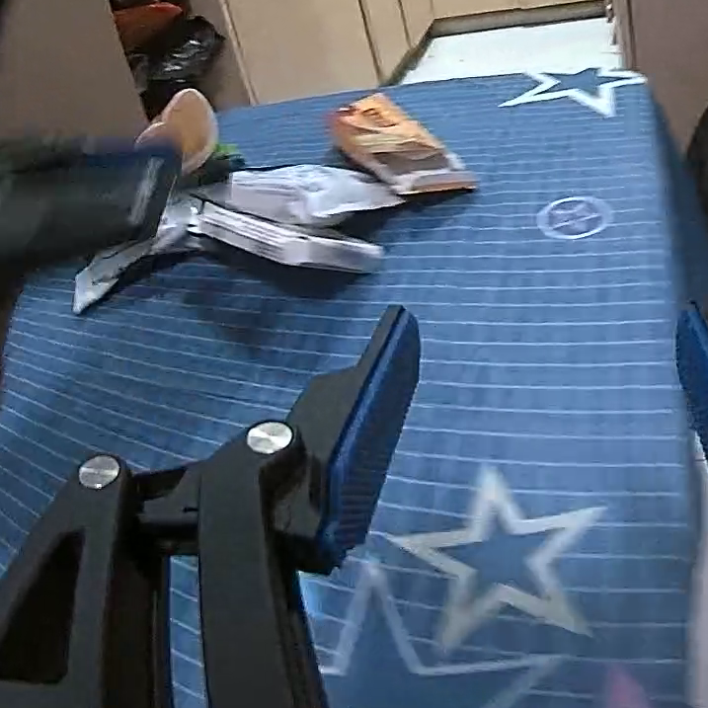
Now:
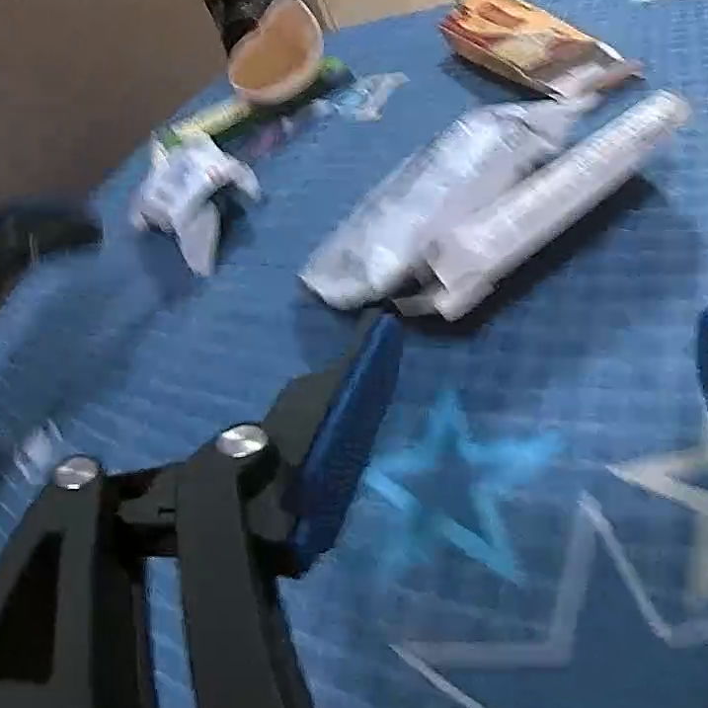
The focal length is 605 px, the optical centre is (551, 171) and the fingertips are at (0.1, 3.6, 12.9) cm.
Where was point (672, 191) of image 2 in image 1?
[481, 305]
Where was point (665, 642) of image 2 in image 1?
[414, 678]
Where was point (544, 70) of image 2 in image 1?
[400, 172]
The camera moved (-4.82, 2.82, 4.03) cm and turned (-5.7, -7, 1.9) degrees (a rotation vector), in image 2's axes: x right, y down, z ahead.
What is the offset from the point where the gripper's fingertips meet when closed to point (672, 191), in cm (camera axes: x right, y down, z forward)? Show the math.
In image 1: (481, 305)
Lens distortion: small
Without the rotation = (481, 305) rotated by (5.7, 7, -1.9) degrees = (559, 243)
Parallax in x = 559 - 672 = -113 px
Pixels from centre = 559 - 551 = 8 px
Depth = (focal length * move right - pixels from centre * move ahead) / parallax = (605 * (-4.82) - 8 * 4.03) / (-113) = (-2916.1 - 32.24) / (-113) = -2948.34 / (-113) = 26.1 cm
Right of the camera = (x - centre x) * depth / focal length = (672 - 551) * 26.1 / 605 = 5.2 cm
Down from the camera = (y - centre y) * depth / focal length = (191 - 171) * 26.1 / 605 = 0.9 cm
From the fingertips = (right, down, depth) - fingertips = (5.2, 0.9, 26.1) - (0.1, 3.6, 12.9) = (5.1, -2.7, 13.2) cm
Is that point where the fingertips would close? no
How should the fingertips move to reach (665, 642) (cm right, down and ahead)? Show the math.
In image 1: (414, 678)
Lens distortion: too large to triangulate
Depth by eye: about 11.4 cm
Right of the camera: about 2.8 cm
Down from the camera: about 11.7 cm
From the fingertips = (right, down, depth) - fingertips = (2.8, 11.7, 11.4) - (0.1, 3.6, 12.9) = (2.7, 8.1, -1.5) cm
Is that point where the fingertips would close? no
